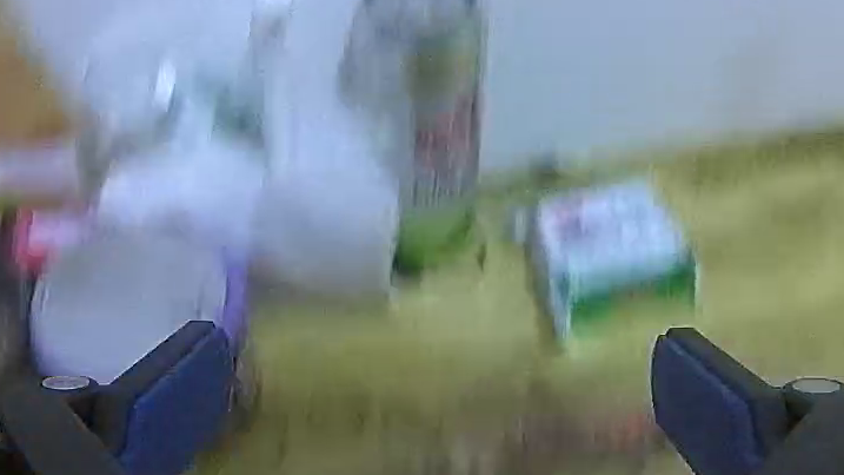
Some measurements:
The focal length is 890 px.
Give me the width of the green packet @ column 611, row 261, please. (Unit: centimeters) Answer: 8.8 centimeters wide.
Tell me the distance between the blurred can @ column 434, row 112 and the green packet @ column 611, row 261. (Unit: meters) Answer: Close to 0.129 meters.
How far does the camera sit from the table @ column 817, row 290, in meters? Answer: 0.484 meters.
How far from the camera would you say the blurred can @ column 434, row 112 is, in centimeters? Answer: I'd say 41.2 centimeters.
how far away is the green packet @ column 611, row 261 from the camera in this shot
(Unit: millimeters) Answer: Its depth is about 458 millimeters.
